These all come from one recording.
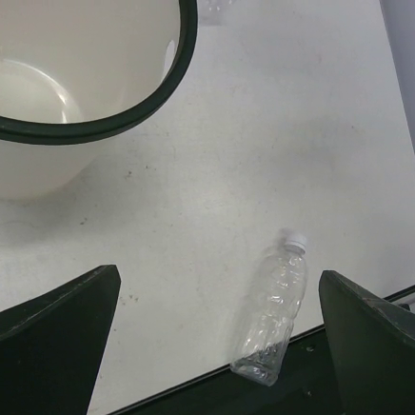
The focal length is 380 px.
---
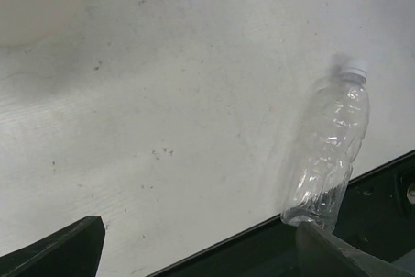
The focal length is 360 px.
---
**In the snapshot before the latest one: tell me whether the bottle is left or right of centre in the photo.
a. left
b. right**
b

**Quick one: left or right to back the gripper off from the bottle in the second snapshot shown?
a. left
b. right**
a

